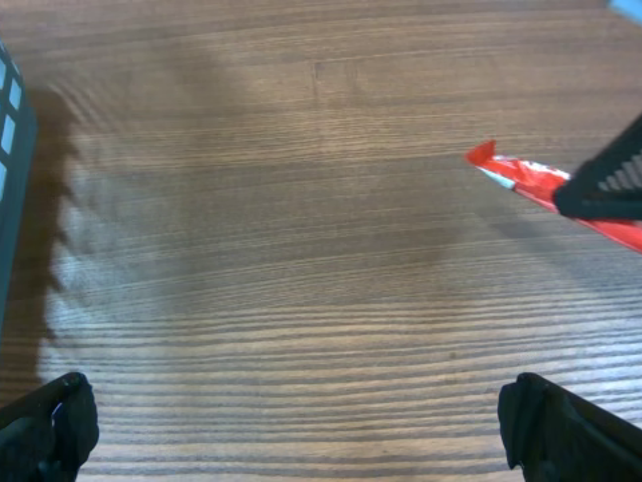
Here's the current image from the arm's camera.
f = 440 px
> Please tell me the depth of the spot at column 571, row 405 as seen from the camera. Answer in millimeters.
78 mm
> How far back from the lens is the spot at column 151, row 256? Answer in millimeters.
327 mm
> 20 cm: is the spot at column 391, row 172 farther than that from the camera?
yes
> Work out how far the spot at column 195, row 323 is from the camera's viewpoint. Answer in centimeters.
31 cm
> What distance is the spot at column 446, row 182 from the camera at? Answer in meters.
0.36 m
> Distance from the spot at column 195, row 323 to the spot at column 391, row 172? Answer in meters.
0.20 m
